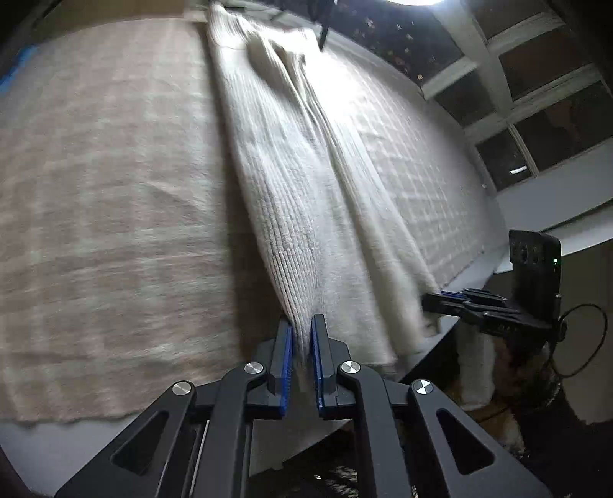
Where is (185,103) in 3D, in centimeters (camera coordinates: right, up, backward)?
(-11.5, 15.5, -17.5)

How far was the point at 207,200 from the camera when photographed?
0.17 metres

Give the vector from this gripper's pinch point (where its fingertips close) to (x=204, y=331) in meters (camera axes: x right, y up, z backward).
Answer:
(-0.069, -0.015, -0.023)

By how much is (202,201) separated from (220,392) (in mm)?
146

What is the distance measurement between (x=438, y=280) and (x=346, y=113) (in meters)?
0.32

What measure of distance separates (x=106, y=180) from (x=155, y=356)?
0.14 metres

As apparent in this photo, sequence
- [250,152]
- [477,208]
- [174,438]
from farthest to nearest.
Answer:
1. [477,208]
2. [250,152]
3. [174,438]

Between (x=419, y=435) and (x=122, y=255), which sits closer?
(x=419, y=435)

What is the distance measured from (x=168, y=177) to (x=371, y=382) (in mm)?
190

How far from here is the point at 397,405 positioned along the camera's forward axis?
6.7cm

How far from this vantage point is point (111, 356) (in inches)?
4.41

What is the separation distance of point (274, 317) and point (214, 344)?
52mm

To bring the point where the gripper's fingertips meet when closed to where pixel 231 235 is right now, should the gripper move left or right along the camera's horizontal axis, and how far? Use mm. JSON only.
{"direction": "left", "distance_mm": 55}

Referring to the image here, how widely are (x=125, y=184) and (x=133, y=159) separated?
0.91 inches

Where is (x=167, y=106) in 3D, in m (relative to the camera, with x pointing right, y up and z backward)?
(-0.130, 0.148, -0.164)

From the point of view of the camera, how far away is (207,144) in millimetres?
182

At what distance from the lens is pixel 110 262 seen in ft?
0.41

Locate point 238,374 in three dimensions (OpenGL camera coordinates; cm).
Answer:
(-2.4, -4.3, -8.0)

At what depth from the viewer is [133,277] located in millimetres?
134

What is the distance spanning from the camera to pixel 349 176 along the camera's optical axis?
25.7cm

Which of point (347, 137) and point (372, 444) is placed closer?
point (372, 444)

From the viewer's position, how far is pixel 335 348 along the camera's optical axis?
0.10 metres

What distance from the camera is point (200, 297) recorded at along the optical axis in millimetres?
158

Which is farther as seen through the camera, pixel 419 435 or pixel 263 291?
pixel 263 291

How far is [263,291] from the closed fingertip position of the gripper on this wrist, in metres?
0.06

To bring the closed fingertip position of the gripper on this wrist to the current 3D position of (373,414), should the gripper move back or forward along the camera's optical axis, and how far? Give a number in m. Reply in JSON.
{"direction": "back", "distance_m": 0.071}

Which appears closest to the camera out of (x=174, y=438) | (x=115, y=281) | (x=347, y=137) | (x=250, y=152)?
(x=174, y=438)
